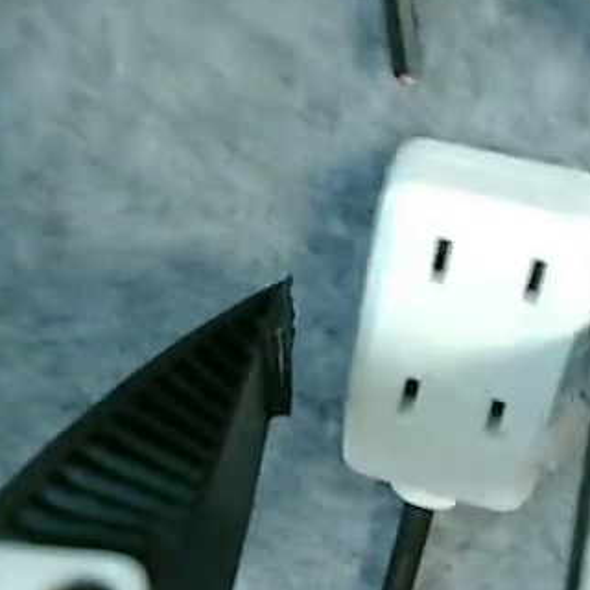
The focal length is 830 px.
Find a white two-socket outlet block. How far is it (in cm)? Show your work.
Pixel: (495, 246)
Edges: (361, 310), (569, 352)
Apparent span = sqrt((569 - 361)^2 + (352 - 310)^2) = 212 px
Physical span: about 2.9 cm
Depth = focal length * physical span / apparent span = 830 * 2.9 / 212 = 11.4 cm
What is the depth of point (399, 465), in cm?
13.0
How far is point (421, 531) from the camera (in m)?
0.15
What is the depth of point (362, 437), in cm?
13.0
